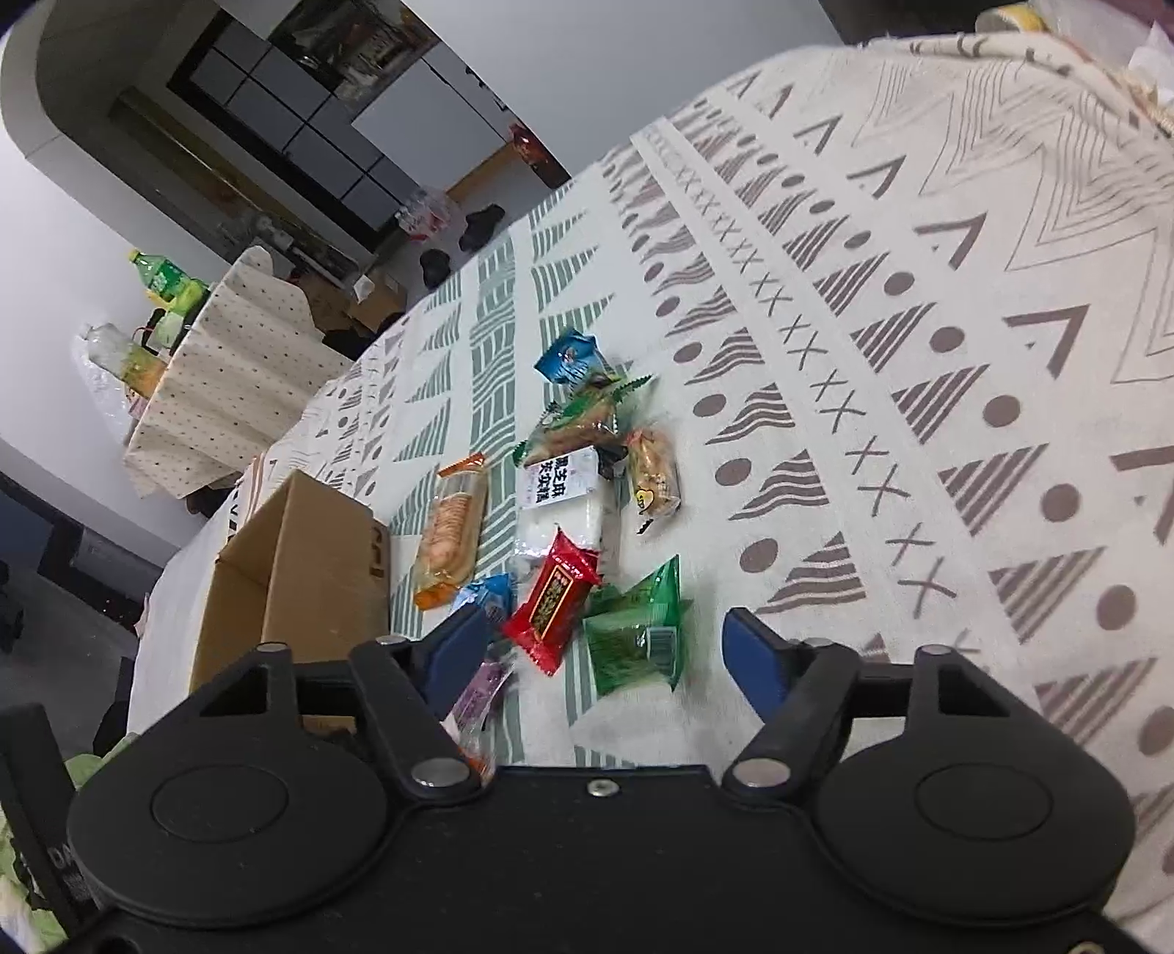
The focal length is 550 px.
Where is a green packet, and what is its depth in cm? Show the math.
Pixel: (633, 630)
Opposite edges: (584, 632), (682, 621)
Size in the image = √((682 − 584)² + (632 − 621)²) = 99 px
Physical size ≈ 4.1 cm
Distance from the camera = focal length × physical size ÷ size in the image = 550 × 4.1 ÷ 99 = 22.8 cm
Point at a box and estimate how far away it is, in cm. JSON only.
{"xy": [299, 577], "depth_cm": 31.1}
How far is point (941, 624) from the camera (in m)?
0.16
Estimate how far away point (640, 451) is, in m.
0.27
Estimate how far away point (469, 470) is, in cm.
36.3
